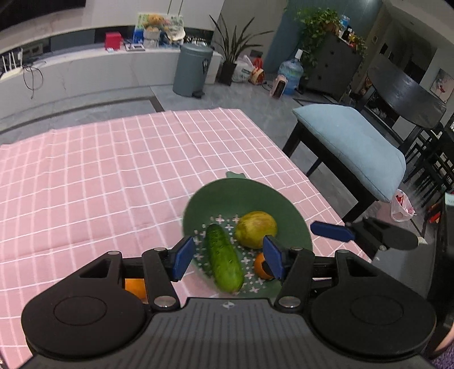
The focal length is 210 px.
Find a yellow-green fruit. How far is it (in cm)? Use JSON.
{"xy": [257, 228], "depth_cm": 29.5}
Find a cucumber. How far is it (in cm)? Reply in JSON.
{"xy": [224, 262], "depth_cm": 24.0}
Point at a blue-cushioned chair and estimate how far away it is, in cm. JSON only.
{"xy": [349, 148], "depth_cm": 54.1}
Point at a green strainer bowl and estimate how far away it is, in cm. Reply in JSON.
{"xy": [250, 196], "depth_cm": 35.4}
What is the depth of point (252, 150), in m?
0.501
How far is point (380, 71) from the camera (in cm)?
62.8
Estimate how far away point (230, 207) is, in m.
0.347
